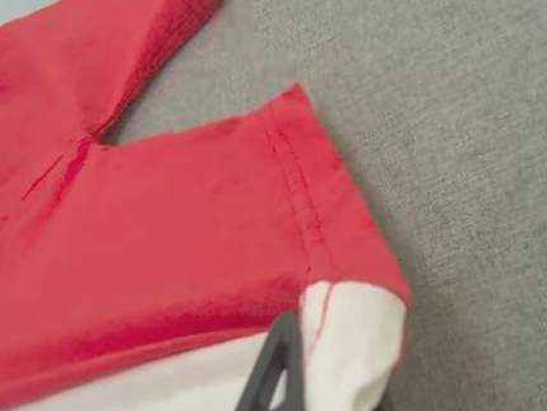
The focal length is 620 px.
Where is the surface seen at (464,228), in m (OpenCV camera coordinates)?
(0.052, 0.006, 0.164)

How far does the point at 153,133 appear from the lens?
25.5 cm

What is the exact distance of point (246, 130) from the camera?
0.714 feet

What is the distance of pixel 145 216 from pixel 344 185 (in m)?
0.068

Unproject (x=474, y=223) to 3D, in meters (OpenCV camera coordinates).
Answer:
(0.054, 0.005, 0.164)

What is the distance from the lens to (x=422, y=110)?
192 mm

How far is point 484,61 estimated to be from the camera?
190 mm

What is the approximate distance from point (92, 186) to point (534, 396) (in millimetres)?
171

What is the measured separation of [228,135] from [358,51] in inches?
2.15

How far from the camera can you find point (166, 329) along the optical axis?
0.565ft

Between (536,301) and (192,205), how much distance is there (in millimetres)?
109

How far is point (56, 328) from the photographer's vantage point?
18.7 cm

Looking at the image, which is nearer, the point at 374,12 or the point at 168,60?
the point at 374,12

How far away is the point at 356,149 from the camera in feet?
0.650

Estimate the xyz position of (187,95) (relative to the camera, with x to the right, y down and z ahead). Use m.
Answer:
(-0.034, -0.044, 0.260)

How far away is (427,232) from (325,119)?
61 millimetres

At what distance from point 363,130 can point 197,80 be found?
0.294ft

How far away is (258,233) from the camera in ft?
0.591

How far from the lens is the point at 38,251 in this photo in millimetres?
228
